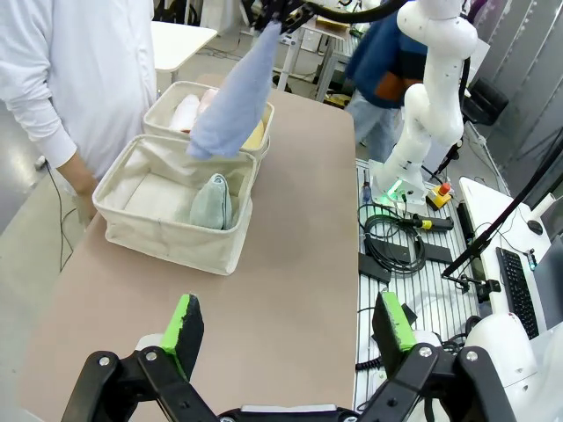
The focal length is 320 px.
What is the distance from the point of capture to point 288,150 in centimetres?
91.4

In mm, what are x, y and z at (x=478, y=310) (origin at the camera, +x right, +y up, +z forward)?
(655, -318, 870)

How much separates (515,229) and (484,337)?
964mm

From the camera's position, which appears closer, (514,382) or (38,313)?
(514,382)

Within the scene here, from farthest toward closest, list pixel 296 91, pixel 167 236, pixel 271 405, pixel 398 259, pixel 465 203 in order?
1. pixel 296 91
2. pixel 465 203
3. pixel 398 259
4. pixel 167 236
5. pixel 271 405

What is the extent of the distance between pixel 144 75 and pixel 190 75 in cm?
247.7

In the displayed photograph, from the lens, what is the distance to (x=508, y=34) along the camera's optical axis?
2.752m

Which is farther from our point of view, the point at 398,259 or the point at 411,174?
the point at 411,174

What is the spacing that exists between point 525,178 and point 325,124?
9.874ft

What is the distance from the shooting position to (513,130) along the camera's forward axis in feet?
9.531

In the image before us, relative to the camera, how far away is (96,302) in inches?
19.85

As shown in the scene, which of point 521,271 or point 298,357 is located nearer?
point 298,357

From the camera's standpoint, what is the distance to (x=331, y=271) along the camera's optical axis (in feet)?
2.222

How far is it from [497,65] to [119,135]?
4279mm

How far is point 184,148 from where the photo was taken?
2.153 feet

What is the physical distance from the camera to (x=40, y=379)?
38.0 cm

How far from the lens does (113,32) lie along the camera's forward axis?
1.803 ft

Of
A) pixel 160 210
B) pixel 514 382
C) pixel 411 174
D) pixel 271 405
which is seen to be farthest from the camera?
pixel 411 174

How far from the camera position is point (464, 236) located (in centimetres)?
108.8

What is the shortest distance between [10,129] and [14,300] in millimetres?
1539

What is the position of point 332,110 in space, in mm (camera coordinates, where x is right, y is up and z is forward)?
(197, 390, 1145)

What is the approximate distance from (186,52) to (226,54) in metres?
2.482

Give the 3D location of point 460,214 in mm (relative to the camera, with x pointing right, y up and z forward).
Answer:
(738, 0, 1156)
